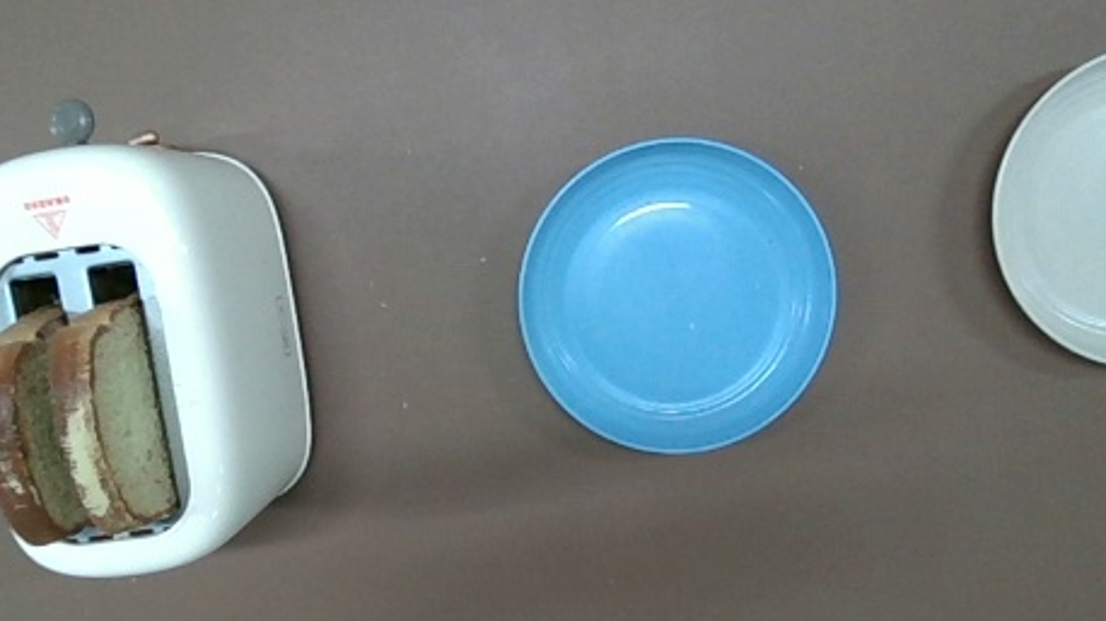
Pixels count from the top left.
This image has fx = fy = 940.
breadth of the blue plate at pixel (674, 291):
19.8 centimeters
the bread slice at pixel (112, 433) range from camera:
42.4 centimeters
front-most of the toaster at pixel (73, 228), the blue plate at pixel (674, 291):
the toaster
